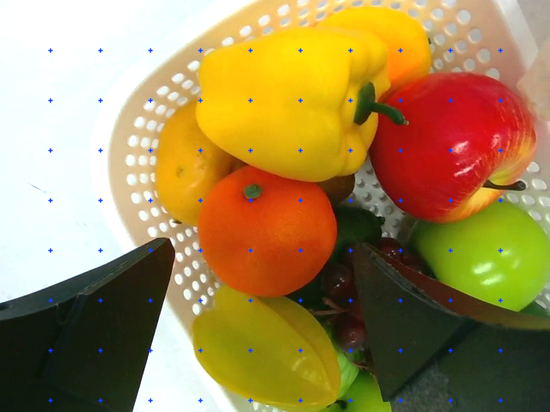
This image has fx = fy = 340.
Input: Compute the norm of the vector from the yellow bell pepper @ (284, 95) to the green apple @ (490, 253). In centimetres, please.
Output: 15.0 cm
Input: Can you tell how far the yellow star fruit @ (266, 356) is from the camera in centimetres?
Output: 16.5 cm
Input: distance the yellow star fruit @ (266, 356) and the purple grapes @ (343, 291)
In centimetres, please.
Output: 6.1 cm
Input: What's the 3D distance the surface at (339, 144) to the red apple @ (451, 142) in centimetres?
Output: 5.4 cm
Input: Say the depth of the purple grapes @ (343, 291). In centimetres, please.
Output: 19.9 cm
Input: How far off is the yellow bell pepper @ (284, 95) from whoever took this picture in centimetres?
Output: 13.6 cm
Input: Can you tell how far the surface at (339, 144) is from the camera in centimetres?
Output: 14.3 cm
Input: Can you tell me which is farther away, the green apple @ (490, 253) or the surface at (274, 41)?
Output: the green apple @ (490, 253)
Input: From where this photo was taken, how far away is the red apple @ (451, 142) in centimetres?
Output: 15.4 cm
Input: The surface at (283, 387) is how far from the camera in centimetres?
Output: 15.8 cm
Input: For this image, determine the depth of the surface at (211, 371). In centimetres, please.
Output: 17.8 cm
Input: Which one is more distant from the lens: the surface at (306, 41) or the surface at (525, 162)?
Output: the surface at (525, 162)
